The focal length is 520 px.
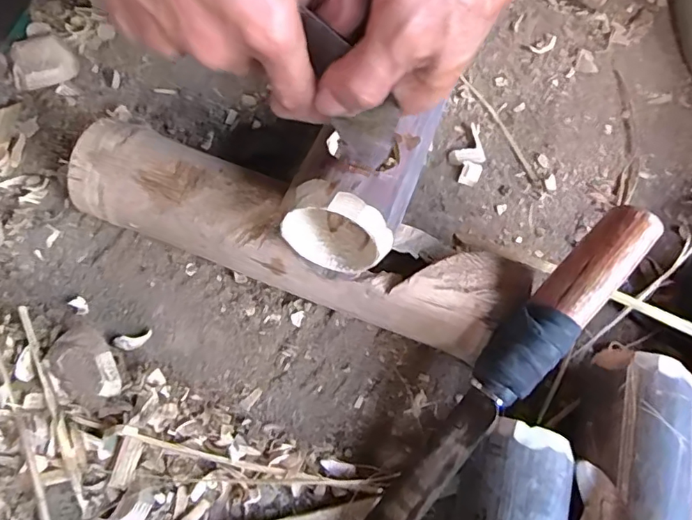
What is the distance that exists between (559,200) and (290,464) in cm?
27.7

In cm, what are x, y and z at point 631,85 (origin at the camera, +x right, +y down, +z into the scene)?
(25.1, -15.3, 45.3)

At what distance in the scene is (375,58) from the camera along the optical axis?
0.20 m

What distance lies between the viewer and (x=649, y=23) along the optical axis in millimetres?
482

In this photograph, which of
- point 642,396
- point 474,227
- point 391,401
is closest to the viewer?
point 642,396

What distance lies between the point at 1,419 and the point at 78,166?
168 mm

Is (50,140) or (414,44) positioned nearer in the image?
(414,44)

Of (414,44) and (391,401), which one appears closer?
(414,44)

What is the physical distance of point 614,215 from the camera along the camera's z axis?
0.30 meters

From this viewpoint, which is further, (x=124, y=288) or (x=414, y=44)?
(x=124, y=288)

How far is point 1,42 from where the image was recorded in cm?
41.2

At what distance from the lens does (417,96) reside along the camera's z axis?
0.23 metres

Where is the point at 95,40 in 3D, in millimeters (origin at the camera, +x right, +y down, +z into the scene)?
(-216, -189, 445)

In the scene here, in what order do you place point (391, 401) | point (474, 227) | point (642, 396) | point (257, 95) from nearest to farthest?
point (642, 396) → point (391, 401) → point (474, 227) → point (257, 95)

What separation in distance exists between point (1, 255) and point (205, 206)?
153mm

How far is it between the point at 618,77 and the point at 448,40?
333mm

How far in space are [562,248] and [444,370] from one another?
0.431ft

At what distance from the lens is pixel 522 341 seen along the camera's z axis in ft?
0.94

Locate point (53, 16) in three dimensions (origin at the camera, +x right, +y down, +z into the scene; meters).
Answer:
(-0.258, -0.215, 0.455)

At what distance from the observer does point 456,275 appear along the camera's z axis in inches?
12.74

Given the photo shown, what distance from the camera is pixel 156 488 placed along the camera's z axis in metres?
0.31

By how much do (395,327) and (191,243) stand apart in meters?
0.15

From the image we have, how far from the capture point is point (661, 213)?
0.40 meters
